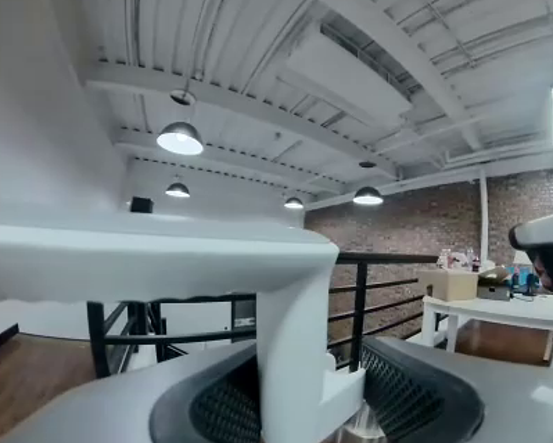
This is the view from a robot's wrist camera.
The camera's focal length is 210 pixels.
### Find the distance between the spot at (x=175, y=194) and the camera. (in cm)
Around 445 centimeters

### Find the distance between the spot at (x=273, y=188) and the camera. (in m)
Around 6.71 meters

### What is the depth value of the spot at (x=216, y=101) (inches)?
Around 100 inches

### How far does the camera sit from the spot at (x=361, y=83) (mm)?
Around 1836 millimeters

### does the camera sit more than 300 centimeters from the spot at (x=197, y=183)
Yes

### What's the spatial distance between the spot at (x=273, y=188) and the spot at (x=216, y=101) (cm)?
Around 425 centimeters

